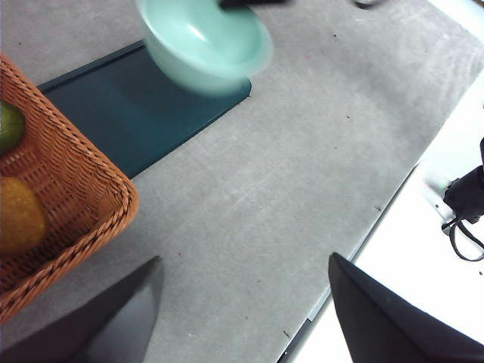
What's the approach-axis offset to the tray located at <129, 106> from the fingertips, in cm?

34.4 cm

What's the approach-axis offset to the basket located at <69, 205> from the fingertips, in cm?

22.0 cm

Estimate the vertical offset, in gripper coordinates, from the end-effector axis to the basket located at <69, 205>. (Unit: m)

0.076 m down

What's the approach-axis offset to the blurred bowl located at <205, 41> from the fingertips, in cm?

35.9 cm

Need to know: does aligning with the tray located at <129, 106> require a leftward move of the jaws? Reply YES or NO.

YES

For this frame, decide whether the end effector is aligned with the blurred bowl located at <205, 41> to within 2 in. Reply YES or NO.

NO

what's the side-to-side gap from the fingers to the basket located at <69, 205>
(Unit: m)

0.185 m left

